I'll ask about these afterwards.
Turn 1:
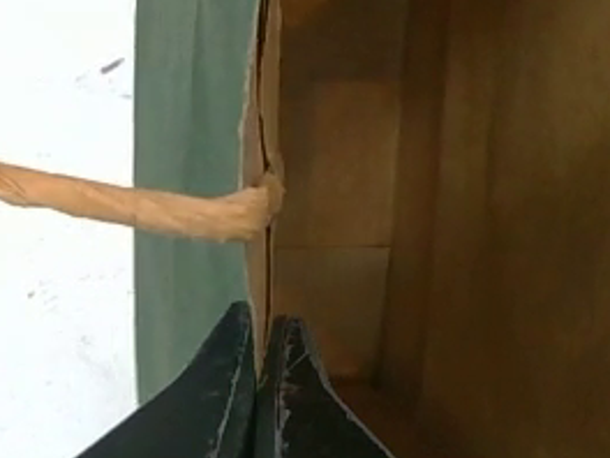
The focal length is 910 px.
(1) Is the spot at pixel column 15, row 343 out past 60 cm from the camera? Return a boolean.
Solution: false
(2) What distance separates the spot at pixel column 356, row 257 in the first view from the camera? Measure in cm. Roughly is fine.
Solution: Depth: 37 cm.
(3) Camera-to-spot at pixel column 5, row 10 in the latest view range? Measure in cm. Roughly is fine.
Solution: It's 46 cm away.
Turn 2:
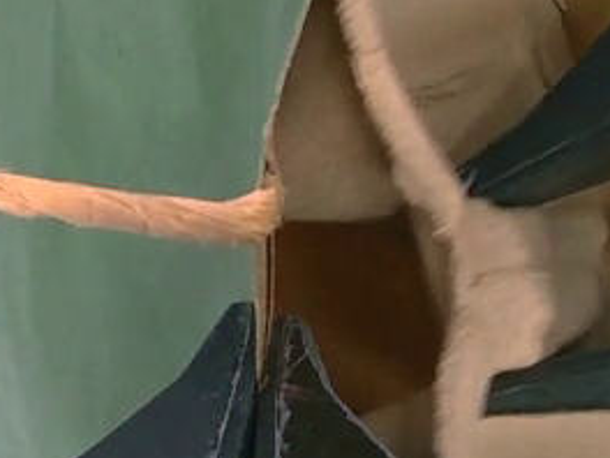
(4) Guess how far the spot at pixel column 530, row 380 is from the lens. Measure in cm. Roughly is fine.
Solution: 15 cm or so.
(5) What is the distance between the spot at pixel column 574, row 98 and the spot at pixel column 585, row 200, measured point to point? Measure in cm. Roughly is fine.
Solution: Looks like 4 cm.
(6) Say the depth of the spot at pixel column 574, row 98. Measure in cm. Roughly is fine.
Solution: It's 14 cm away.
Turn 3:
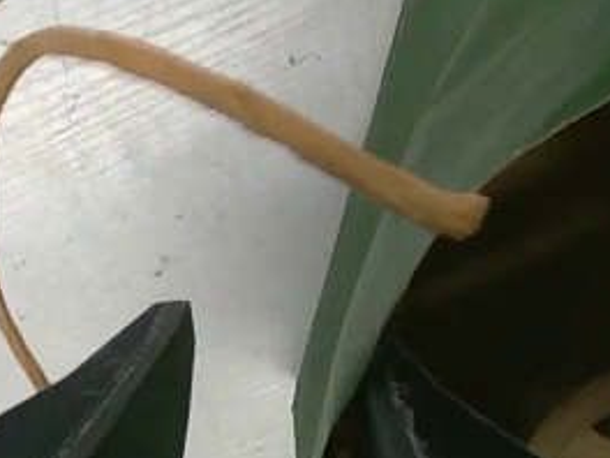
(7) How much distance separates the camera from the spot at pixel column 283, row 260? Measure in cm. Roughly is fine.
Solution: About 40 cm from the camera.
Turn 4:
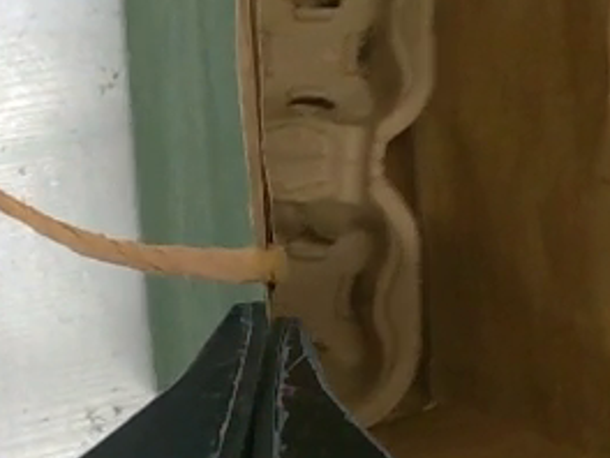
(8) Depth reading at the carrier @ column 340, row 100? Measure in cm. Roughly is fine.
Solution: About 36 cm from the camera.
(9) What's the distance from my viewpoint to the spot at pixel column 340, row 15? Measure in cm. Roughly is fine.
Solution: That's 36 cm.
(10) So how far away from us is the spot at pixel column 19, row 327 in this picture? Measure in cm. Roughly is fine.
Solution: Depth: 40 cm.
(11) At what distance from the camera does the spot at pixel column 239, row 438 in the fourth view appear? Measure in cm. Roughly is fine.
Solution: It's about 9 cm away.
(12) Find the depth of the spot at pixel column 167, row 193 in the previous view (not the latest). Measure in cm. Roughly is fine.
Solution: It's roughly 39 cm from the lens.
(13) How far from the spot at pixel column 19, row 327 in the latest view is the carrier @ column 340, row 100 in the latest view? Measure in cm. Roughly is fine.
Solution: It's about 17 cm.
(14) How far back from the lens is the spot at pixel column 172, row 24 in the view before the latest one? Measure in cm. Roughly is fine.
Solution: Approximately 38 cm.
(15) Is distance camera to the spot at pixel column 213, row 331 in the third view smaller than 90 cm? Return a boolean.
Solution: true
